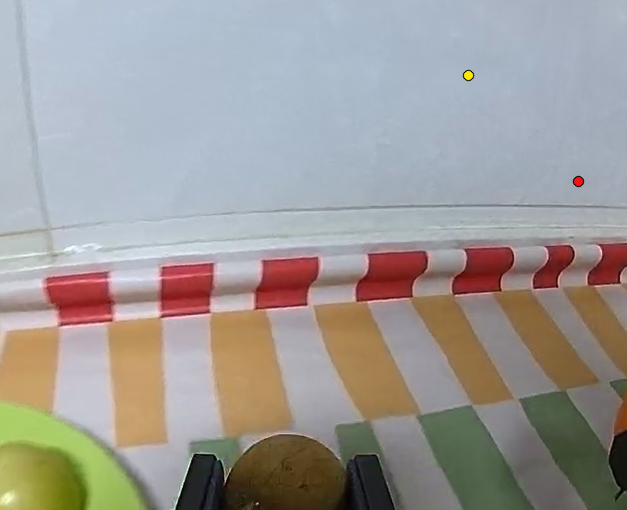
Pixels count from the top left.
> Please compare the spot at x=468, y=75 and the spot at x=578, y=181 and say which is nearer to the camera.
spot at x=468, y=75
